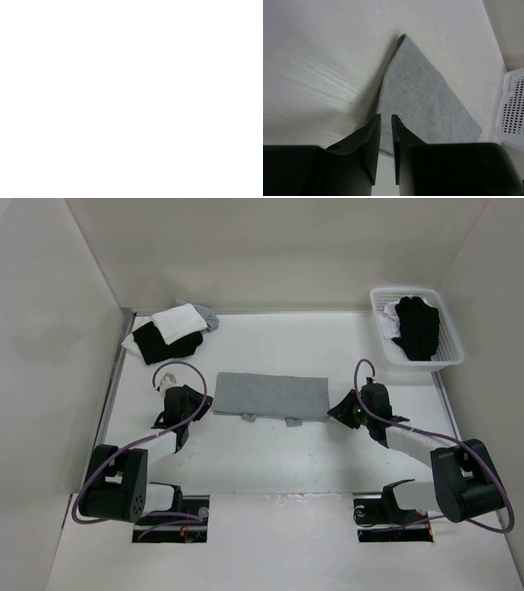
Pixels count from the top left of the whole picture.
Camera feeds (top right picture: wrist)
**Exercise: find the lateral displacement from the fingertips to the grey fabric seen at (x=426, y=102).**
right by 6.8 cm

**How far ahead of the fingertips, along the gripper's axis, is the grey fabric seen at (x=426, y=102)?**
9.2 cm

